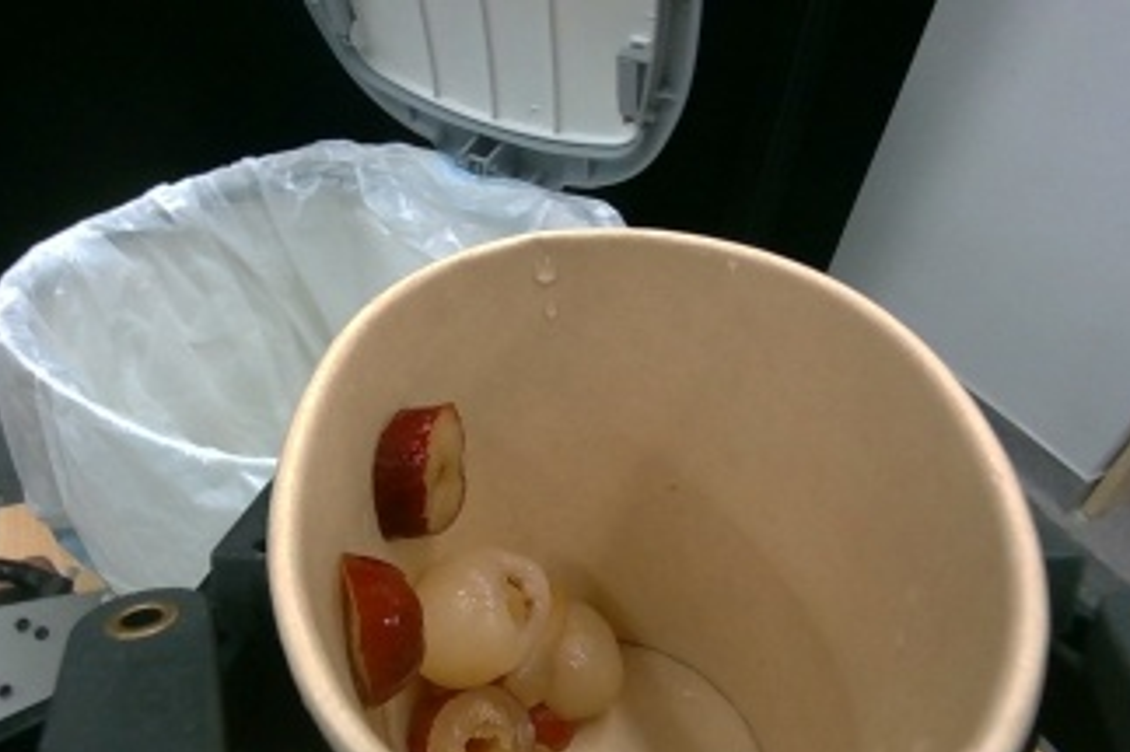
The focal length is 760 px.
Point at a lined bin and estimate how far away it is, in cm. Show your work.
Pixel: (138, 351)
Edge pixels: (26, 490), (427, 151)
Size in the image = sqrt((427 - 26)^2 + (490 - 151)^2) = 525 px
True size: about 22.8 cm
Distance = focal length * true size / size in the image = 760 * 22.8 / 525 = 33.0 cm
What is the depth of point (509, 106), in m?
0.328
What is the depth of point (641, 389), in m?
0.127
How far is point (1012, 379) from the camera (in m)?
1.450
